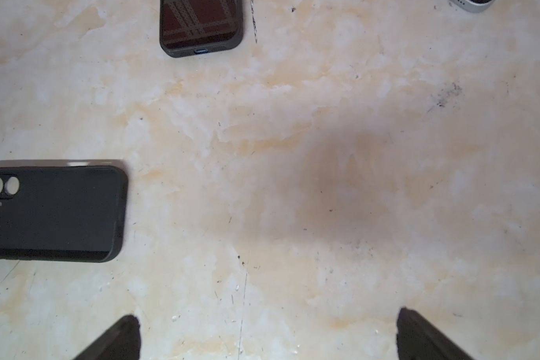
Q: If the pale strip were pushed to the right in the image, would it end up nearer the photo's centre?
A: yes
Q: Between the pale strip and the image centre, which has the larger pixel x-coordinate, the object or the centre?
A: the centre
